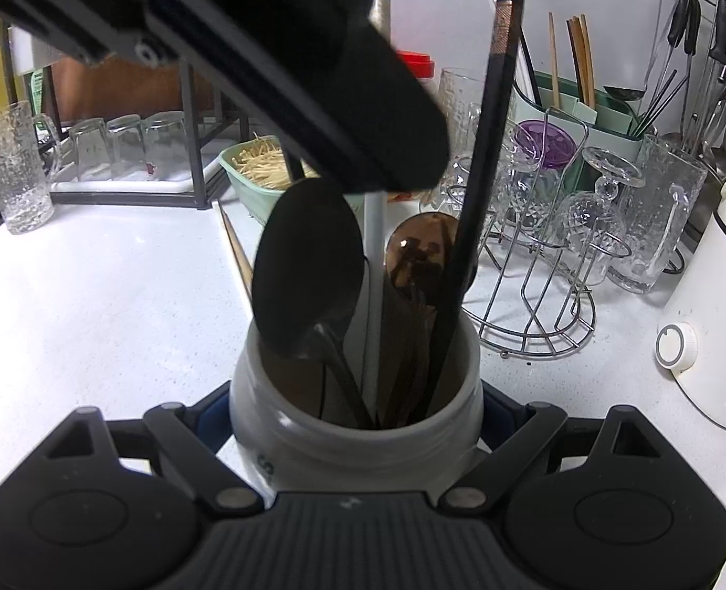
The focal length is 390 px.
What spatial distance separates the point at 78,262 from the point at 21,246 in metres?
0.120

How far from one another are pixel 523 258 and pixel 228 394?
32.7 centimetres

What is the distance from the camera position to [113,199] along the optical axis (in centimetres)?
39.4

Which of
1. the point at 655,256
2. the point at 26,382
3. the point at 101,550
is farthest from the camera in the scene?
the point at 655,256

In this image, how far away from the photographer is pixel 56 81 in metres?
0.368

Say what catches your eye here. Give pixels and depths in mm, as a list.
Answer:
- brown spoon [422,252]: 109 mm
- dark chopstick-like handle [483,178]: 84 mm
- black spoon [307,267]: 84 mm
- white handle [375,283]: 104 mm
- white ceramic utensil jar [294,451]: 87 mm

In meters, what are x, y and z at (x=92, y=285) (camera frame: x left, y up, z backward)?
(0.245, 0.008, -0.289)

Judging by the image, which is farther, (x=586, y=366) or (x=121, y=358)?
(x=586, y=366)

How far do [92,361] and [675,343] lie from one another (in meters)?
0.453

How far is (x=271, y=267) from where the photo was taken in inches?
3.19

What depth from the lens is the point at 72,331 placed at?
24.8 cm

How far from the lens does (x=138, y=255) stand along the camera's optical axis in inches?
12.83

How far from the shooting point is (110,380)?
222mm

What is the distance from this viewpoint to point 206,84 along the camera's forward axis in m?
0.377

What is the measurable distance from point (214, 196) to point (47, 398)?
285 mm

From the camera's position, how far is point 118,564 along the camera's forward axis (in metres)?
0.035

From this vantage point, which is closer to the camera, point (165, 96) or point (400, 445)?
point (400, 445)

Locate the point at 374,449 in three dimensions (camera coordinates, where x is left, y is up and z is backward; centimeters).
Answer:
(-0.3, -3.5, -8.4)
